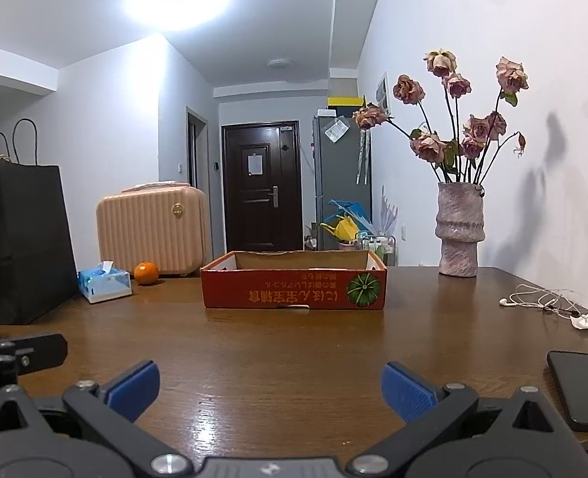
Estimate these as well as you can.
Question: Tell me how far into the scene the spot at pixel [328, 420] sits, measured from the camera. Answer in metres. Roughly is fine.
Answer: 0.27 m

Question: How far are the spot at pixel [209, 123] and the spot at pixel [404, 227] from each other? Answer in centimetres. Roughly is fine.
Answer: 353 cm

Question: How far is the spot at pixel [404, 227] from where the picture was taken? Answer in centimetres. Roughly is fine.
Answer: 216 cm

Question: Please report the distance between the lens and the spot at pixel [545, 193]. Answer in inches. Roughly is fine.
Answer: 27 in

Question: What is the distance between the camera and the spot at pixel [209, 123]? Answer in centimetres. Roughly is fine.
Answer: 466 cm

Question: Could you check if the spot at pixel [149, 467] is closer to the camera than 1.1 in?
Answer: no

